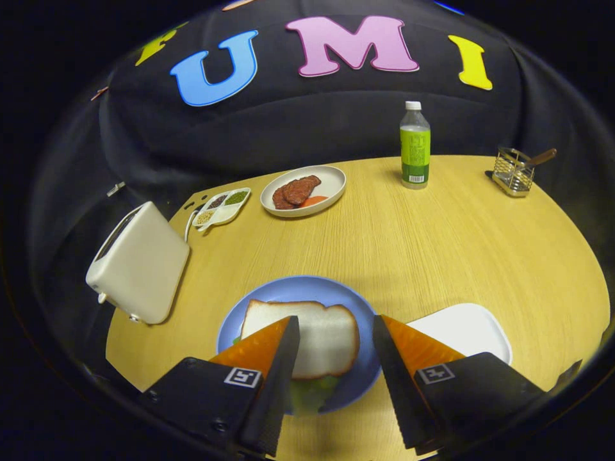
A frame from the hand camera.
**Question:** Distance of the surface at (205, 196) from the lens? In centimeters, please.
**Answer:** 68.2cm.

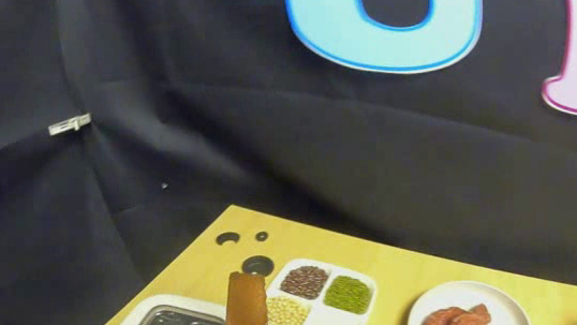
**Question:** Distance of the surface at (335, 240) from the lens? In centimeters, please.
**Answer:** 62.1cm.

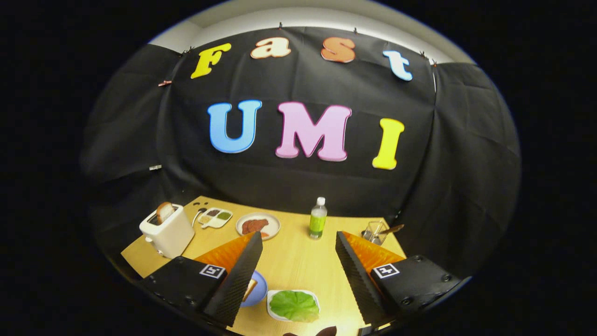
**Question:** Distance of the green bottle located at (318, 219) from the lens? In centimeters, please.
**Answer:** 54.3cm.

